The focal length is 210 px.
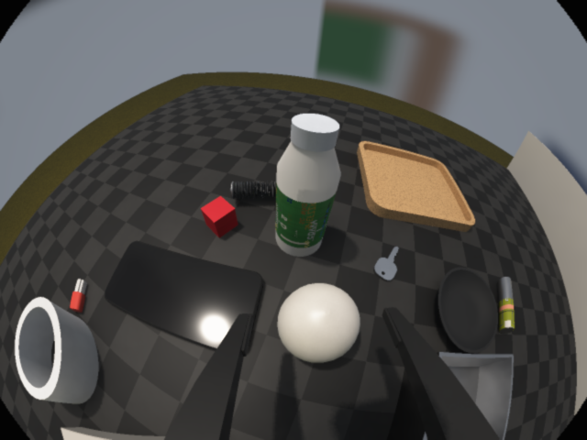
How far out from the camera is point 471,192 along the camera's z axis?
0.999ft

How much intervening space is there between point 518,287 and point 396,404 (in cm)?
26.0

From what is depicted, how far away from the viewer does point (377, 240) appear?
0.217 metres

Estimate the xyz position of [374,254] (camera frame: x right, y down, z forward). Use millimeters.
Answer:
(83, 35, 206)

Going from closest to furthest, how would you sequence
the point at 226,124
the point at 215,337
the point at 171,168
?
the point at 215,337, the point at 171,168, the point at 226,124

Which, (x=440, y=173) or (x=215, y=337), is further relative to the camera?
(x=440, y=173)

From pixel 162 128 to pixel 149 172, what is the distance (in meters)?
0.169

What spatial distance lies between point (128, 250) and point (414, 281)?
0.968 ft

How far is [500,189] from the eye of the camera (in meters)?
0.336

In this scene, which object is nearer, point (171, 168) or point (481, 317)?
point (481, 317)

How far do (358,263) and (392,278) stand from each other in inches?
1.46

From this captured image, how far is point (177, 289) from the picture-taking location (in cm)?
15.8

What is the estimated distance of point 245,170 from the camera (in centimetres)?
28.0

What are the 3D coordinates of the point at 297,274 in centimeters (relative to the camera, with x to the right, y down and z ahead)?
(0.4, 4.9, 18.7)

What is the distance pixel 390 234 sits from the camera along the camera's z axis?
0.224 metres

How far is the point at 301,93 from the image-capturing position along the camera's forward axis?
0.535 m

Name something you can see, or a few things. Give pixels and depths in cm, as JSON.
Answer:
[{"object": "ball", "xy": [318, 323], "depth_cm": 10.8}, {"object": "bottle", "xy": [306, 184], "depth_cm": 13.4}, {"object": "block", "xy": [219, 216], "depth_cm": 19.1}, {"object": "tray", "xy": [467, 376], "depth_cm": 11.4}, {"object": "phone", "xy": [182, 292], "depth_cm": 15.6}, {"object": "bowl", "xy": [467, 310], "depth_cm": 15.8}]

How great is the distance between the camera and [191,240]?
0.200 metres
